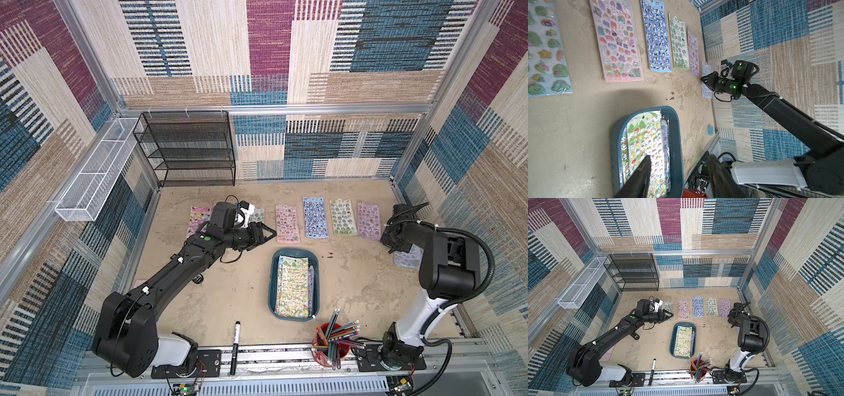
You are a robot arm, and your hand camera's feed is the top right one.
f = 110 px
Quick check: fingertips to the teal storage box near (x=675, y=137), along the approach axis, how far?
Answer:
Approx. 0.16 m
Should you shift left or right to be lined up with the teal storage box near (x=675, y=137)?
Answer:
Left
